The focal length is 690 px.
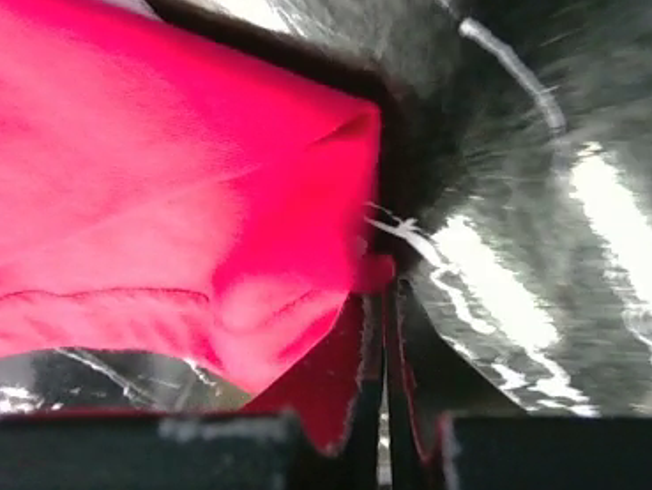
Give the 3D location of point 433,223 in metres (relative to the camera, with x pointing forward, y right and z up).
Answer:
(0.142, 0.022, 0.004)

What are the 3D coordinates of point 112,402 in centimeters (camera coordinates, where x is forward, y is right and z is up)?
(27.1, -7.9, -5.9)

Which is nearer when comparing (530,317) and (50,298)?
(530,317)

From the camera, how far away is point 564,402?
0.601ft

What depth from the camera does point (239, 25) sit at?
0.383 ft

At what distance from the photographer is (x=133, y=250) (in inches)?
6.78

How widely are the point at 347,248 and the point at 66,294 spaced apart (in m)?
0.099

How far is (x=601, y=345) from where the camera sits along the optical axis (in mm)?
158

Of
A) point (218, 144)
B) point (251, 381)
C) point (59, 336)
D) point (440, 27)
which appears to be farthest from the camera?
point (59, 336)

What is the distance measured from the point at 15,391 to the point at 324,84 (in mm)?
225

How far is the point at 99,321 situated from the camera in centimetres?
20.0

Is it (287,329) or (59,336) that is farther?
(59,336)

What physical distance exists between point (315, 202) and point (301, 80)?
0.080 feet

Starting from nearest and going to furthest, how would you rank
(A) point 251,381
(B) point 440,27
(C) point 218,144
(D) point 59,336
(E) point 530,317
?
(B) point 440,27, (C) point 218,144, (E) point 530,317, (A) point 251,381, (D) point 59,336

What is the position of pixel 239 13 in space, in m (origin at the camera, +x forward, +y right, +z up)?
(0.115, -0.014, 0.039)

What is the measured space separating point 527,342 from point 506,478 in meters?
0.139

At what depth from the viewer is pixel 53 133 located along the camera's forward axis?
14.1cm

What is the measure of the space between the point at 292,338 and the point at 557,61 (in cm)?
8.9

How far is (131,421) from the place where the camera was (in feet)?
0.119

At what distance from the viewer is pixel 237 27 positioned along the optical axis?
117 mm

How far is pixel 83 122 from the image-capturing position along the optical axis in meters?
0.136

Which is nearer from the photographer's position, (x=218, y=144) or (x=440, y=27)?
(x=440, y=27)
